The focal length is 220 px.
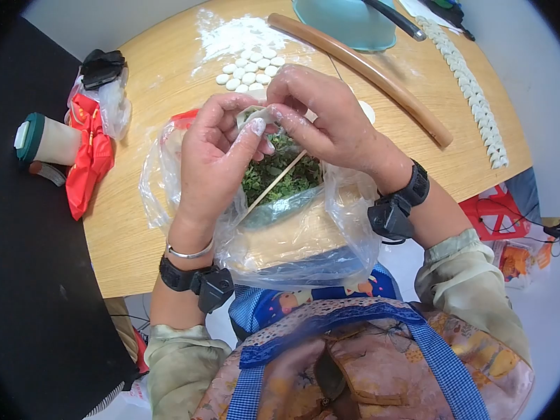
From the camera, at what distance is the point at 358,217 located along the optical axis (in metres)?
0.233

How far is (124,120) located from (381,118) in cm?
45.7

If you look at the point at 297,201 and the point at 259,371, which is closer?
the point at 259,371

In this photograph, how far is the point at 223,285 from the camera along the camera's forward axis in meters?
0.218

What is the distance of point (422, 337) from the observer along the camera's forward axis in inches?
6.23

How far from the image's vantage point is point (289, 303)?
360 millimetres

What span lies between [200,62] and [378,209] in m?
0.393

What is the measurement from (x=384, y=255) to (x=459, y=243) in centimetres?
88.1

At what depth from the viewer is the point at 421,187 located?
200mm

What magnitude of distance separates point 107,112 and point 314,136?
14.46 inches

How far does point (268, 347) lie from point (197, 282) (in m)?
0.116

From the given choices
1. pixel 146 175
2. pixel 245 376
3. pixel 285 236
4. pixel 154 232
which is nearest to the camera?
pixel 245 376

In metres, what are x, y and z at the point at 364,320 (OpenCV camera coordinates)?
(0.093, 0.120, 0.200)

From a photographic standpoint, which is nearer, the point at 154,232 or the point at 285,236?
the point at 285,236

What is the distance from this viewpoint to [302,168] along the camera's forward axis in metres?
0.280

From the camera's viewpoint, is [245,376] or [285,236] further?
[285,236]

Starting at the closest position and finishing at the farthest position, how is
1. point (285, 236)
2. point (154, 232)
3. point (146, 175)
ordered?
point (146, 175), point (285, 236), point (154, 232)

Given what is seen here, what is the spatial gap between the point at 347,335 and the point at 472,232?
221 millimetres

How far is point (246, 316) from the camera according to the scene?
394mm

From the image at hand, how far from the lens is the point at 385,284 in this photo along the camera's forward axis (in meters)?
0.382

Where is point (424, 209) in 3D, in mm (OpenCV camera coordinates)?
(180, -2, 224)

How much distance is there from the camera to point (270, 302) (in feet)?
1.286

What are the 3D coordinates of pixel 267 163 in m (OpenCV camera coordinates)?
(-0.016, -0.060, 0.278)
